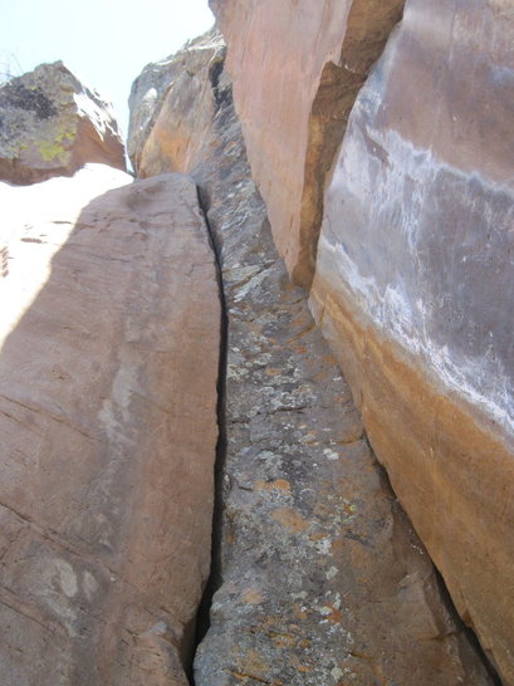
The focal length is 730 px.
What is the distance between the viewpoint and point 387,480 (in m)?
2.88

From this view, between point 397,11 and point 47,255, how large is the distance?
215cm

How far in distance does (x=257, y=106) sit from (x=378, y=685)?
157 inches

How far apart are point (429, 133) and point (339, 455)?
130 centimetres

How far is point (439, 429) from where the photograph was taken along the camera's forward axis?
2394mm

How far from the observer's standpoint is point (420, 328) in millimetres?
2500

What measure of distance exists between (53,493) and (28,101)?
5486 millimetres

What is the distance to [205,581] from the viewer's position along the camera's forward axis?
2591 millimetres

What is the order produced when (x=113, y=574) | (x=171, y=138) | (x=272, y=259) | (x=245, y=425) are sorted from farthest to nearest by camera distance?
(x=171, y=138) → (x=272, y=259) → (x=245, y=425) → (x=113, y=574)

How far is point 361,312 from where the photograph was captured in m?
3.07

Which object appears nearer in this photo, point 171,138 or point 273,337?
point 273,337

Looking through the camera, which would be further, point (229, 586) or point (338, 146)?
point (338, 146)

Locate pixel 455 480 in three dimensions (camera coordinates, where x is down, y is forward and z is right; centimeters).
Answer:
(44, 233, 63)

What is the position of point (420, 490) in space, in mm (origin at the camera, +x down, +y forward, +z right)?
(530, 2621, 587)

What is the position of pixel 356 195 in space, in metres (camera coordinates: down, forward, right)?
(-0.64, 3.19, 0.43)

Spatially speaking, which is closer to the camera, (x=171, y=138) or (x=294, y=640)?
(x=294, y=640)

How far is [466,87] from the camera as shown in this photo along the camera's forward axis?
2.24 meters

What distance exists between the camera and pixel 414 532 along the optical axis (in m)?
2.72

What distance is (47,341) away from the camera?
326cm

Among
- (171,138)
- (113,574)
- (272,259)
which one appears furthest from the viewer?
(171,138)

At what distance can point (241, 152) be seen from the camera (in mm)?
5509

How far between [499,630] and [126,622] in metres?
1.16

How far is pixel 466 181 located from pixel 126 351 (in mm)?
1791
